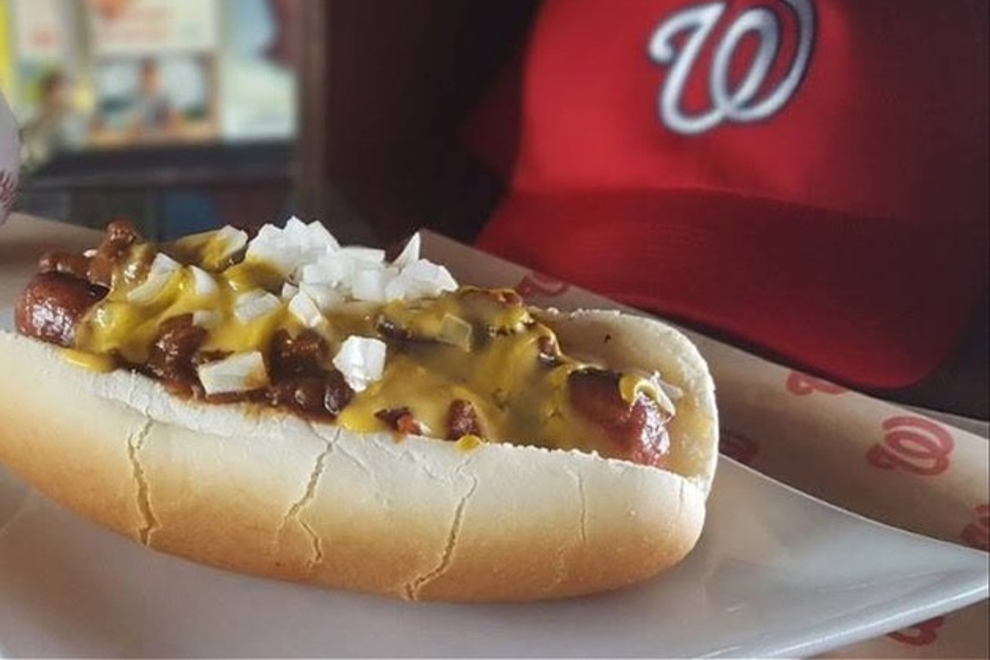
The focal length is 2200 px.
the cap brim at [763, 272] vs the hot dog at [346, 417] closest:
hot dog
